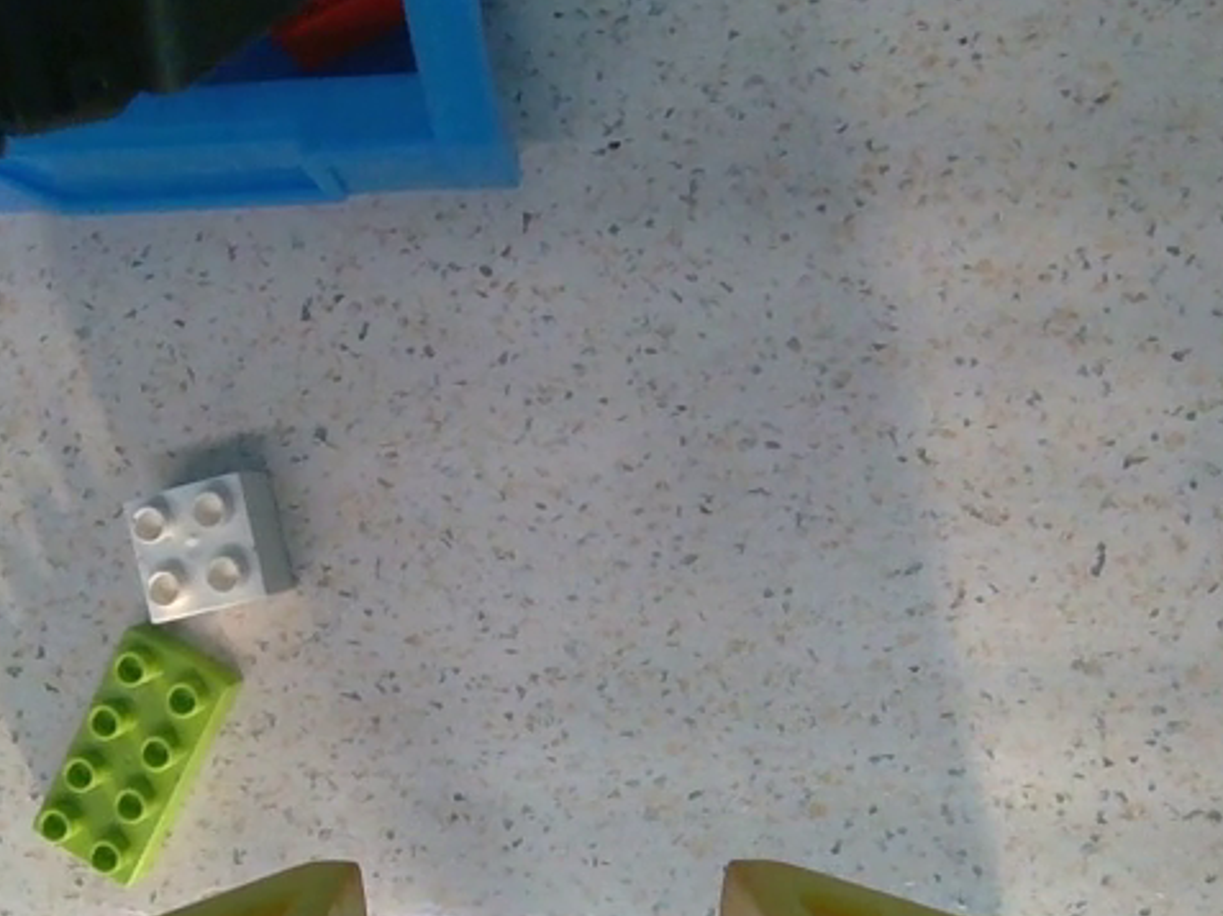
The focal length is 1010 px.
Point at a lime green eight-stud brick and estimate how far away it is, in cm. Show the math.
Location: (132, 753)
Edges: (83, 860), (191, 641)
Size in pixels = sqrt((191 - 83)**2 + (860 - 641)**2) = 244 px
True size ~ 6.4 cm
Depth = focal length * true size / size in pixels = 1010 * 6.4 / 244 = 26.5 cm
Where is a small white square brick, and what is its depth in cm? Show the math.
Location: (211, 545)
Edges: (137, 561), (280, 528)
Size in pixels = sqrt((280 - 137)**2 + (561 - 528)**2) = 147 px
True size ~ 3.5 cm
Depth = focal length * true size / size in pixels = 1010 * 3.5 / 147 = 24.0 cm
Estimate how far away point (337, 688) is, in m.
0.263
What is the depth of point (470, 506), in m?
0.255
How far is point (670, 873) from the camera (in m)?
0.253
